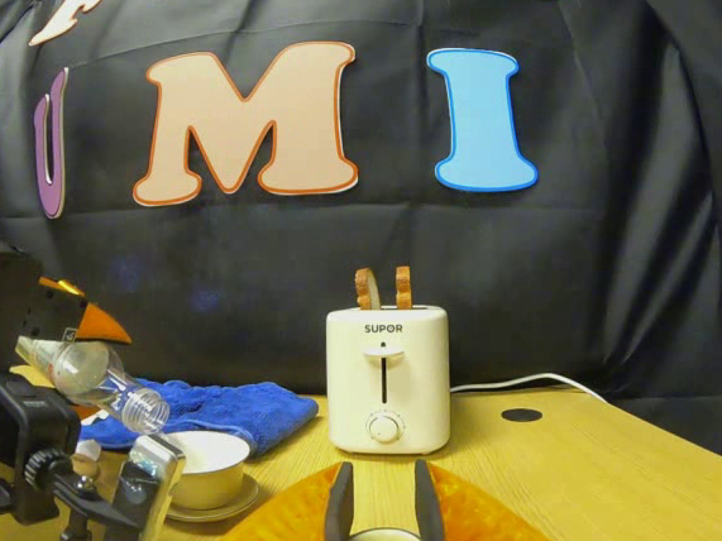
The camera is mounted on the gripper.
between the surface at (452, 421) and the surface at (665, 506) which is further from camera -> The surface at (452, 421)
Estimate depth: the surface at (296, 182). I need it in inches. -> 24.0 inches
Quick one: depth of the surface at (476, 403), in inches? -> 21.9 inches
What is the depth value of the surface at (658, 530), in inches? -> 6.4 inches
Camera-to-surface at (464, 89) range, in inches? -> 23.9 inches
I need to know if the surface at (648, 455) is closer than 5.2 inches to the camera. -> No
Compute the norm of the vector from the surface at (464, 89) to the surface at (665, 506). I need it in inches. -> 27.4 inches
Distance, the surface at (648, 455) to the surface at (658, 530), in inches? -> 5.7 inches
